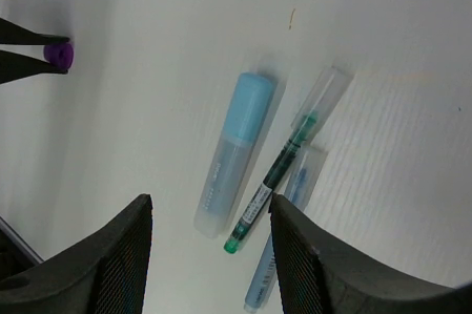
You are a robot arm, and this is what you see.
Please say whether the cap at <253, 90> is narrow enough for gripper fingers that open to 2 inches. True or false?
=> True
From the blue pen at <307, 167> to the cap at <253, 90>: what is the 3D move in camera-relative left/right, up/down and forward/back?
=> Left by 1.3 inches, up by 1.9 inches, forward by 0.1 inches
